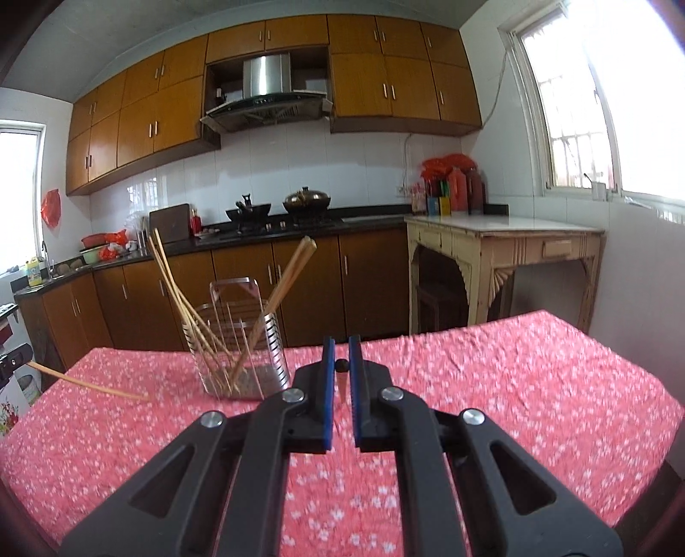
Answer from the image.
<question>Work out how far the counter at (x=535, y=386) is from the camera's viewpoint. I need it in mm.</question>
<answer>Around 300 millimetres.</answer>
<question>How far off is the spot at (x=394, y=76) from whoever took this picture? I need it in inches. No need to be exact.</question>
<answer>Depth: 54 inches.</answer>
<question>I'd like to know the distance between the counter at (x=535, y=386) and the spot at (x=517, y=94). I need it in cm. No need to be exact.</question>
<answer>It comes to 171 centimetres.</answer>
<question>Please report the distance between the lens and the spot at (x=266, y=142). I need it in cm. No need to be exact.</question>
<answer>About 176 centimetres from the camera.</answer>
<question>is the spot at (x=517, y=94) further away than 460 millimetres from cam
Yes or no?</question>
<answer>Yes</answer>
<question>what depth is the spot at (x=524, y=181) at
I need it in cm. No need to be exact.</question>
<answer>Approximately 127 centimetres.</answer>
